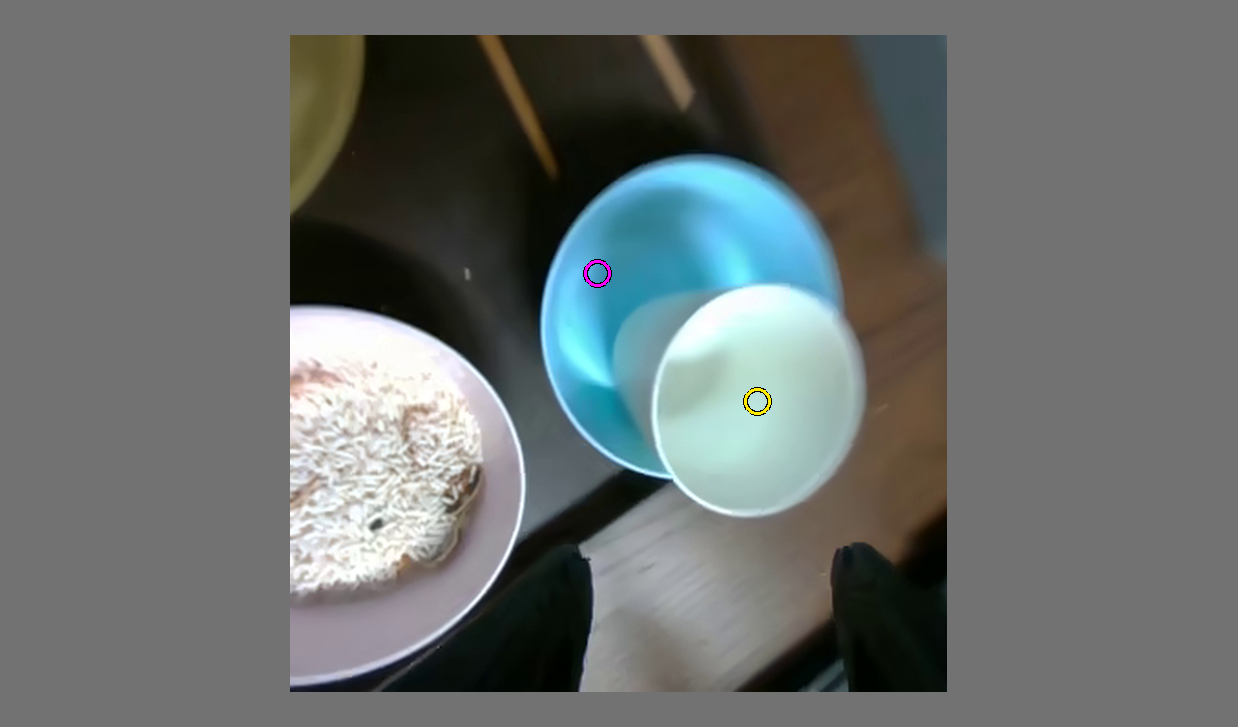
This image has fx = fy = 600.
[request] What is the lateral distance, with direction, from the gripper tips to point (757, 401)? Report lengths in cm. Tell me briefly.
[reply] Probably 1.8 centimeters to the right.
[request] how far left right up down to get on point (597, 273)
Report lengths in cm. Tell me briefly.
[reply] I'd say 4.4 centimeters to the left and 0.1 centimeters up.
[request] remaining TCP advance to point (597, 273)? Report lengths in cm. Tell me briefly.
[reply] 15.8 centimeters or so.
